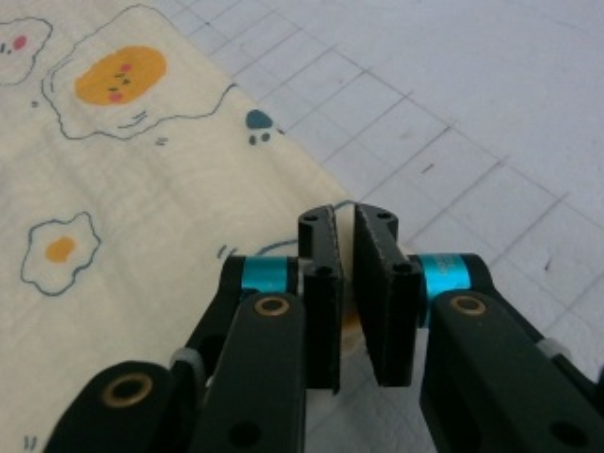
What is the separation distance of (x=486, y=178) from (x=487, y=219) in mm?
14

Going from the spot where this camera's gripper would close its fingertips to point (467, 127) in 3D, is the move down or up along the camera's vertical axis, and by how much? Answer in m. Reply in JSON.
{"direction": "up", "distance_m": 0.038}

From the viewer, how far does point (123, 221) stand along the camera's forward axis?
13.8cm

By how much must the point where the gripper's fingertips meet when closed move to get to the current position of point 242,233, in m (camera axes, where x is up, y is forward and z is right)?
(0.004, 0.014, -0.027)

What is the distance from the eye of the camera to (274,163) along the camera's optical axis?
0.450ft

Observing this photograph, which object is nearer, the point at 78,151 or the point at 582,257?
the point at 582,257

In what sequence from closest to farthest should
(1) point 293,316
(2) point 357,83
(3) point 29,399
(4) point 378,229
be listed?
(1) point 293,316 < (4) point 378,229 < (3) point 29,399 < (2) point 357,83

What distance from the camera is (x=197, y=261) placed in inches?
4.94

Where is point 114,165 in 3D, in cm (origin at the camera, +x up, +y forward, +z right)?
(2.3, 15.2, -7.0)

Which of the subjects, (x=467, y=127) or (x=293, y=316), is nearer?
(x=293, y=316)

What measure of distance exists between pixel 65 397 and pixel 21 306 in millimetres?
37

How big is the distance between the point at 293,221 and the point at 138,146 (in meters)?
0.073

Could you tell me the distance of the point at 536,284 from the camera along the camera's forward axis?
10.3 centimetres

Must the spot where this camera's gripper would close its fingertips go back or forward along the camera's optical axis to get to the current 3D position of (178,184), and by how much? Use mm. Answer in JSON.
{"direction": "forward", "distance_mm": 29}

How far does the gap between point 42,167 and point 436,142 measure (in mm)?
147

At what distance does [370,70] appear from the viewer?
149 mm

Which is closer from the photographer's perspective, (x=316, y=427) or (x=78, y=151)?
(x=316, y=427)

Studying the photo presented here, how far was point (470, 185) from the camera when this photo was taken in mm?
119

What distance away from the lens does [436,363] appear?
67mm

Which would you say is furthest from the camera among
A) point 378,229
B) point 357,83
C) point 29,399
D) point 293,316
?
point 357,83

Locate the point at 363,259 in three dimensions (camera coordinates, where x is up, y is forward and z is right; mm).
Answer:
(-7, 88, 13)

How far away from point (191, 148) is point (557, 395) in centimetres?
13.1

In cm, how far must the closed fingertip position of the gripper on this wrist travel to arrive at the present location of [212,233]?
4.1

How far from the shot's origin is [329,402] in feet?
0.326

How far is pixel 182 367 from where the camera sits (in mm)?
60

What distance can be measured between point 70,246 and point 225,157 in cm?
6.0

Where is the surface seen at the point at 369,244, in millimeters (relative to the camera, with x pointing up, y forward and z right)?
(-4, 86, 14)
